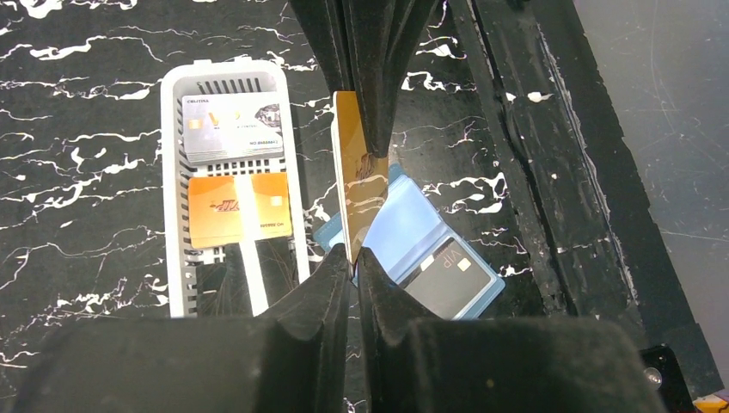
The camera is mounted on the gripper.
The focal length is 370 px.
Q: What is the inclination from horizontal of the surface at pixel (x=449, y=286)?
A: 4°
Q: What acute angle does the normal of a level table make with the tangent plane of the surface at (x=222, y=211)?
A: 89°
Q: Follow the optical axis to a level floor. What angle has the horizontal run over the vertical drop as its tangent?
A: 14°
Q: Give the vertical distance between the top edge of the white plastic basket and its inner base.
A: 0.036 m
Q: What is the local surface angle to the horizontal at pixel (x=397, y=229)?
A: 14°
